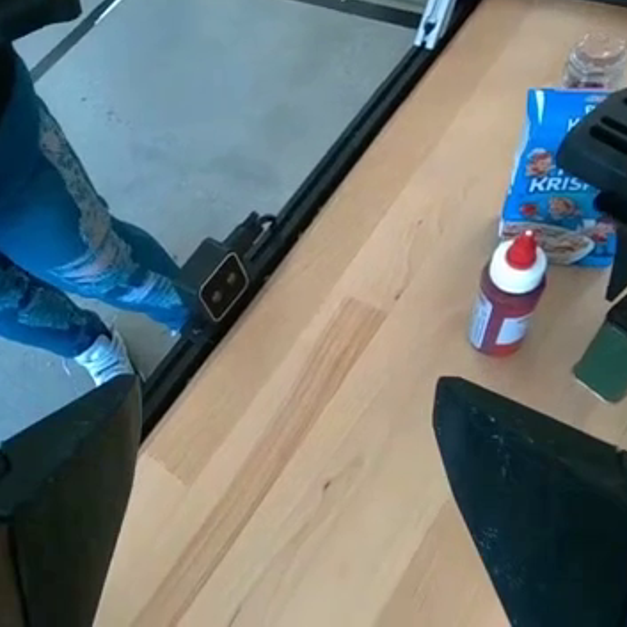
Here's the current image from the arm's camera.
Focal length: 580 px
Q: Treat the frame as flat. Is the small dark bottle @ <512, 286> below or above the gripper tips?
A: Above.
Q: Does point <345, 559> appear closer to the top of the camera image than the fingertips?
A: No.
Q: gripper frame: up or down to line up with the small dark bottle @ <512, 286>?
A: Down.
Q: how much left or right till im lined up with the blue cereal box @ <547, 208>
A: Right by 7.2 inches.
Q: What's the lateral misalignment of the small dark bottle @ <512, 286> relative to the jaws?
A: Right by 5.5 inches.
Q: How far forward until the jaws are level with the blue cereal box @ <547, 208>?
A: 10.4 inches.
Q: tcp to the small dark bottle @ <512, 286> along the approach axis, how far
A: 8.1 inches.
